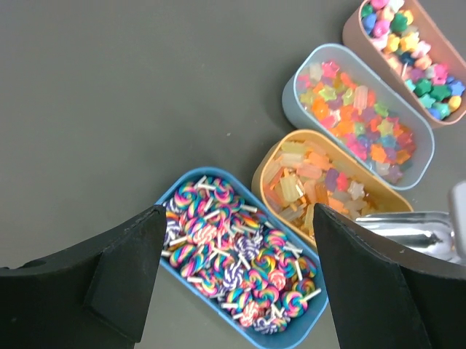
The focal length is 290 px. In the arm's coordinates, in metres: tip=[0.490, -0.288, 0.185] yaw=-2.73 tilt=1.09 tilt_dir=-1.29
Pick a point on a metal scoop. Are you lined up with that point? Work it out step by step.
Metal scoop: pixel (434, 233)
Spot straight below the gripper: (209, 220)
Error right in the image ≈ 0.205 m
Error up in the image ≈ -0.012 m
Image right, in the arm's axes = (cos(yaw), sin(yaw)) = (cos(-2.73), sin(-2.73)) = (-0.916, -0.400)
Image up, in the arm's axes = (-sin(yaw), cos(yaw)) = (0.400, -0.916)
Move = error right × image right + error up × image up = 0.205 × (-0.916, -0.400) + (-0.012) × (0.400, -0.916) = (-0.193, -0.071) m
Target = tip + move = (0.490, -0.288) + (-0.193, -0.071) = (0.297, -0.359) m
Distance to move = √((-0.193)² + (-0.071)²) = 0.206 m
Lined up (within 0.02 m)? 0.206 ≥ 0.02, so no
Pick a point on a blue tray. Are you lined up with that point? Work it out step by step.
Blue tray: pixel (300, 326)
Spot straight below the gripper: (209, 220)
Error right in the image ≈ 0.091 m
Error up in the image ≈ -0.102 m
Image right, in the arm's axes = (cos(yaw), sin(yaw)) = (cos(-2.73), sin(-2.73)) = (-0.916, -0.400)
Image up, in the arm's axes = (-sin(yaw), cos(yaw)) = (0.400, -0.916)
Move = error right × image right + error up × image up = 0.091 × (-0.916, -0.400) + (-0.102) × (0.400, -0.916) = (-0.124, 0.057) m
Target = tip + move = (0.490, -0.288) + (-0.124, 0.057) = (0.366, -0.231) m
Distance to move = √((-0.124)² + 0.057²) = 0.136 m
Lined up (within 0.02 m)? 0.136 ≥ 0.02, so no
